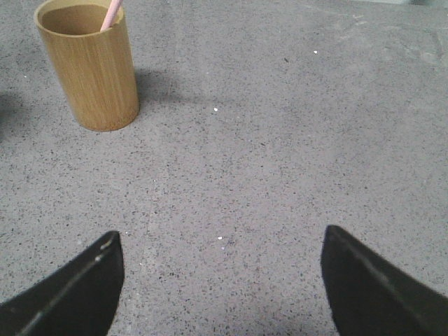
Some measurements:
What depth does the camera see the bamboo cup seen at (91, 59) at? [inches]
13.0
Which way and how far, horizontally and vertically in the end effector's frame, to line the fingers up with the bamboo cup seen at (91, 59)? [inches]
5.1 left, then 1.7 up
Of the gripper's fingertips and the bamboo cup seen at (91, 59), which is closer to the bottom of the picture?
the gripper's fingertips
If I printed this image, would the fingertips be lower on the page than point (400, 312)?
no
